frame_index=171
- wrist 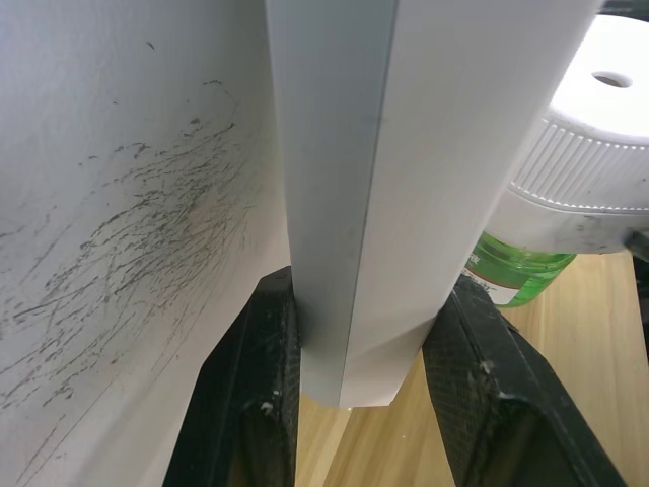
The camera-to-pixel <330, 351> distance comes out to 81 millimetres.
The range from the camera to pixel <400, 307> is 70 millimetres.
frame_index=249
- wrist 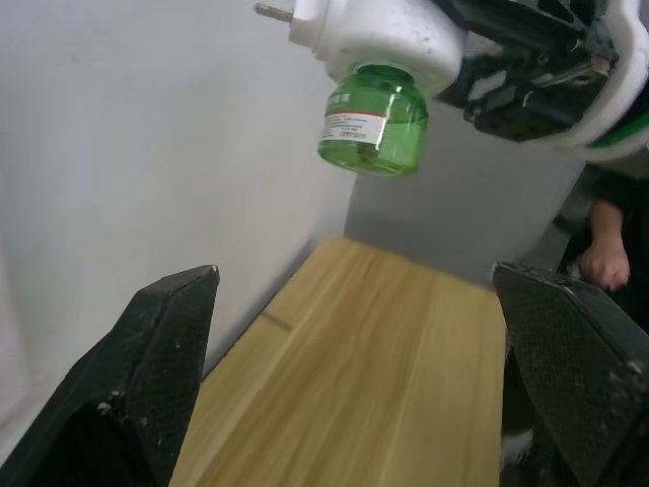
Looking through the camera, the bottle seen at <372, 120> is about 136 millimetres away.
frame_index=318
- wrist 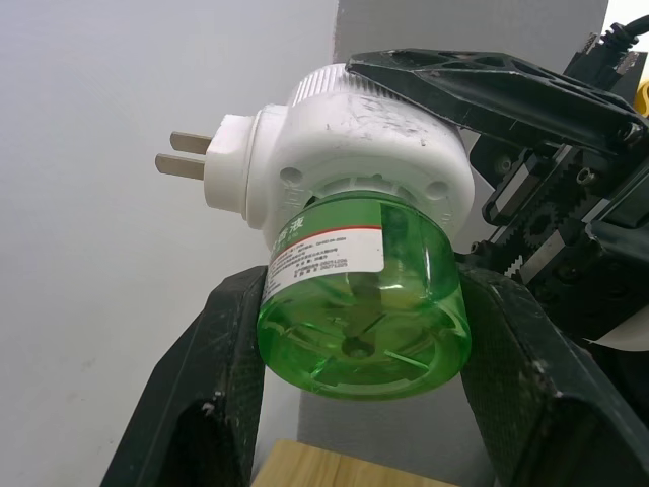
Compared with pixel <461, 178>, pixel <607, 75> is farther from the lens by 36 millimetres.
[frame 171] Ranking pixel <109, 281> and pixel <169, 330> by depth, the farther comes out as pixel <169, 330>.
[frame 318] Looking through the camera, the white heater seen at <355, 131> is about 84 millimetres away.
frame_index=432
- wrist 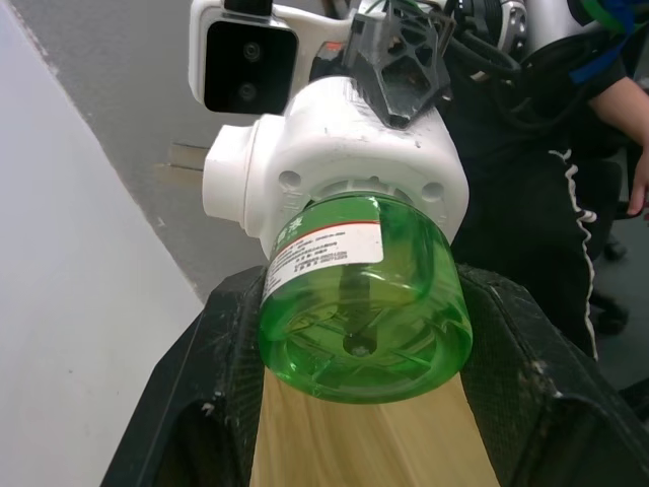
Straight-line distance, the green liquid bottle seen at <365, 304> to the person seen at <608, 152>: 1048 millimetres.
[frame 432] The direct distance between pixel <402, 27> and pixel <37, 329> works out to 289 millimetres.
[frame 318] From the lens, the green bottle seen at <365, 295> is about 69 millimetres away.
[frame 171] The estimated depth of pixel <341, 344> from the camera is 78 millimetres.
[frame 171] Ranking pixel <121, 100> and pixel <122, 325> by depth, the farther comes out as pixel <122, 325>.
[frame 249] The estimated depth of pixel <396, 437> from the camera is 365 millimetres.
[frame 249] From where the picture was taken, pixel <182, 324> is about 77 millimetres away.
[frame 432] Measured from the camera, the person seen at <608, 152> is 880 millimetres away.
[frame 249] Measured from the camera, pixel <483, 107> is 176 millimetres away.
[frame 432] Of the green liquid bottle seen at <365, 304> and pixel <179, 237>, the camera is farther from pixel <179, 237>.
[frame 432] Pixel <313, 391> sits 86 millimetres from the camera.
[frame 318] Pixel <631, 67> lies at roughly 123 millimetres from the camera.
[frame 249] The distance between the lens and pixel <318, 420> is 370 millimetres.
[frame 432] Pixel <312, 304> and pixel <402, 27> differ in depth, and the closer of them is pixel <312, 304>.
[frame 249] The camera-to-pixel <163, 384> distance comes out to 69 millimetres.
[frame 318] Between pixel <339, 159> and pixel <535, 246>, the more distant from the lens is pixel <535, 246>.
